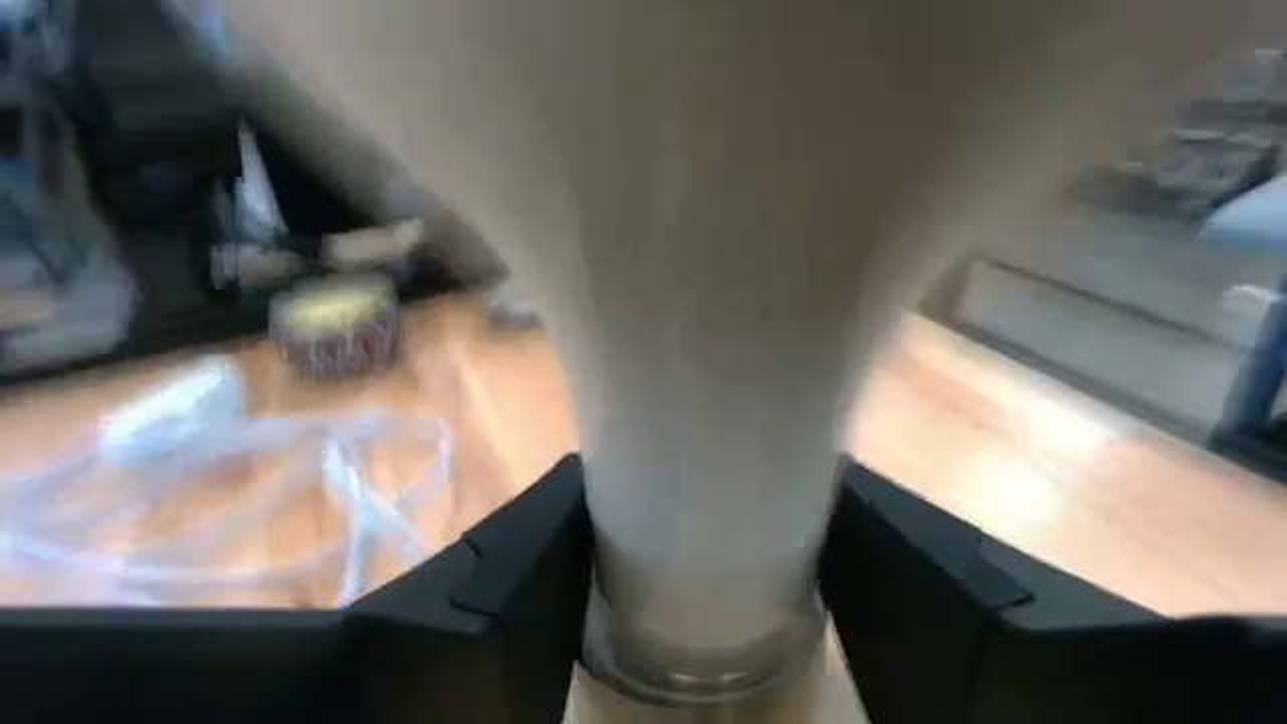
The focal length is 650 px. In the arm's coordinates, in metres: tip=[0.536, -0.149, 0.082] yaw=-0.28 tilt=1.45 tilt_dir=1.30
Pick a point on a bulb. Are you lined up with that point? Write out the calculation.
Bulb: pixel (726, 163)
Spot straight below the gripper: below the picture
Gap right in the picture ~ 0.001 m
Gap up in the picture ~ -0.038 m (measured in the arm's xy plane; from this camera angle, the point appears above the landing spot)
Picture right, in the arm's axes = (cos(yaw), sin(yaw)) = (cos(-0.28), sin(-0.28)) = (0.961, -0.276)
Picture up, in the arm's axes = (-sin(yaw), cos(yaw)) = (0.276, 0.961)
Move = gap right * picture right + gap up * picture up = 0.001 * (0.961, -0.276) + (-0.038) * (0.276, 0.961) = (-0.010, -0.037) m
Goal = tip + move = (0.536, -0.149) + (-0.010, -0.037) = (0.526, -0.186) m
Length of the move = sqrt((-0.010)**2 + (-0.037)**2) = 0.038 m
Lined up (within 0.02 m)? 0.038 >= 0.02, so no
